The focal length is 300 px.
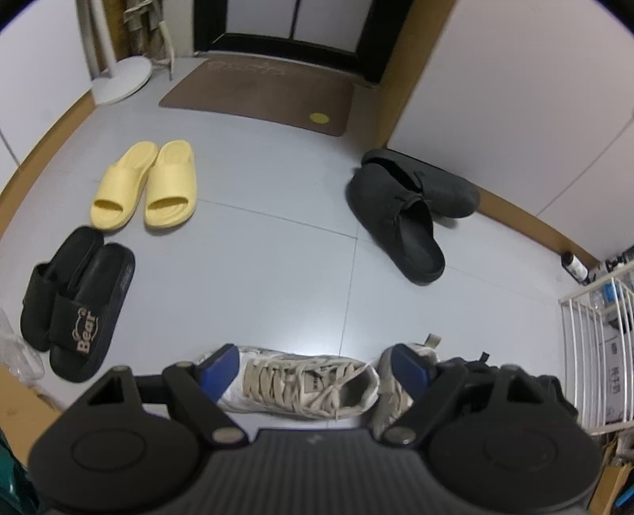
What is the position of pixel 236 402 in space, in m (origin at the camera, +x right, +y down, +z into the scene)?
(-0.108, 0.178, 0.379)

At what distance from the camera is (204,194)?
0.572 metres

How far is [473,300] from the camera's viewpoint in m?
0.589

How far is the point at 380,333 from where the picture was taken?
0.516 m

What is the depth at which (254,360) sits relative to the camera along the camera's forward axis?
0.395m

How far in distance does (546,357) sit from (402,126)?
685 millimetres

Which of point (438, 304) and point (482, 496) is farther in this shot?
point (438, 304)

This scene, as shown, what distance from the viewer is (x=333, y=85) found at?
85.7 cm

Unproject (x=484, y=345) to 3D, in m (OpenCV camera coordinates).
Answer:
(0.375, 0.149, 0.546)

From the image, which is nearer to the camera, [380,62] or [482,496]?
[482,496]

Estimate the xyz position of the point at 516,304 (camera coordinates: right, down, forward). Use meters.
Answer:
(0.522, 0.070, 0.615)

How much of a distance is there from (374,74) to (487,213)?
646 mm

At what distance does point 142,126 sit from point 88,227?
1.208ft

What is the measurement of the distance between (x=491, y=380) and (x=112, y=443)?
0.107 metres

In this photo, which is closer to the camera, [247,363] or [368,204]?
[247,363]

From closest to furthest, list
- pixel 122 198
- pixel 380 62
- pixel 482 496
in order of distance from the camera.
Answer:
pixel 482 496 → pixel 122 198 → pixel 380 62

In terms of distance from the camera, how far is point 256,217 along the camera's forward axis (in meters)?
0.571

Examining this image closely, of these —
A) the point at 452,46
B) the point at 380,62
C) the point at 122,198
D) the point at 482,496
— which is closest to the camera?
the point at 482,496

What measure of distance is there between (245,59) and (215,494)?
1195 mm

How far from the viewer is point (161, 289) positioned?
1.546ft

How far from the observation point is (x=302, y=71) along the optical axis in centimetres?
86.2

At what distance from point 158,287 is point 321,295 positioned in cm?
29.7

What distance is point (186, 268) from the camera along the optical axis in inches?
19.59
